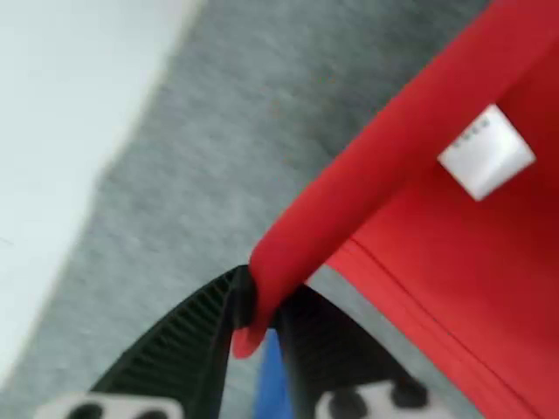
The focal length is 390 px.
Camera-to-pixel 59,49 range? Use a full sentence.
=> The depth of pixel 59,49 is 238 millimetres.
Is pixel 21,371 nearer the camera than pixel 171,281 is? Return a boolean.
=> False
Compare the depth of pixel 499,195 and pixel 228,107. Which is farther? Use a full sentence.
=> For pixel 499,195 versus pixel 228,107, the deeper object is pixel 228,107.
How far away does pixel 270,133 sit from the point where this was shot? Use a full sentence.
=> The camera is separated from pixel 270,133 by 241 millimetres.
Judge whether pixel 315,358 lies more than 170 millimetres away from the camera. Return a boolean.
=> False
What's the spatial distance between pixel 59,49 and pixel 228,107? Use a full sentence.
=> A string stretched from pixel 59,49 to pixel 228,107 would measure 105 millimetres.
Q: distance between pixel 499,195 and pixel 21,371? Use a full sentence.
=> The real-world distance between pixel 499,195 and pixel 21,371 is approximately 443 millimetres.
